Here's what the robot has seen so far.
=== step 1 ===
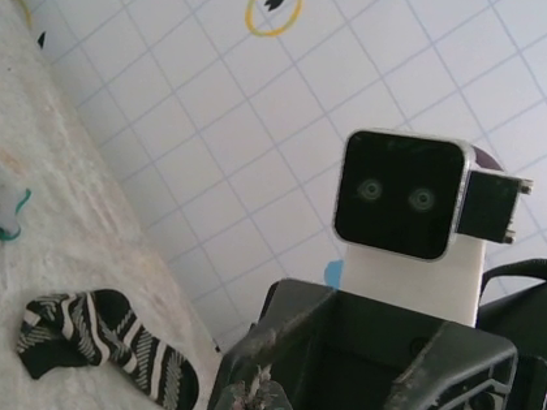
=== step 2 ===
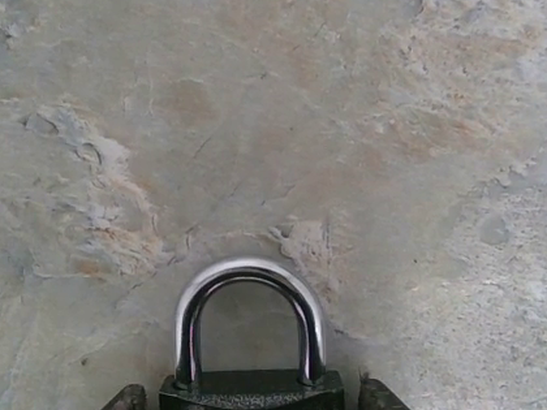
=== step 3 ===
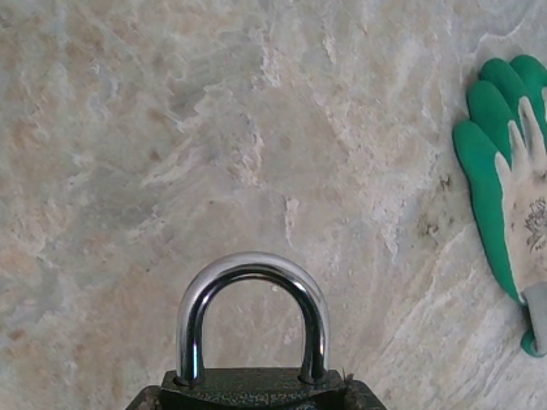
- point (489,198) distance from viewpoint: 13.5 inches
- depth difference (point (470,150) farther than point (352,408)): 9.9 inches
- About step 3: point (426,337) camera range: 13.1 inches
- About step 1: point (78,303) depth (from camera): 18.5 inches
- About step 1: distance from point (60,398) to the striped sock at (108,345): 3.0 inches
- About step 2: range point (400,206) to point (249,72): 1.4 inches
